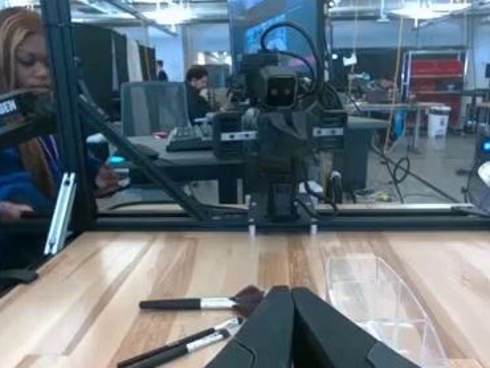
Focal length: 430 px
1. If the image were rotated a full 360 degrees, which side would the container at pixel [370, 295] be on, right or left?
right
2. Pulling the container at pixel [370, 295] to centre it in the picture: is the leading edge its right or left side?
left
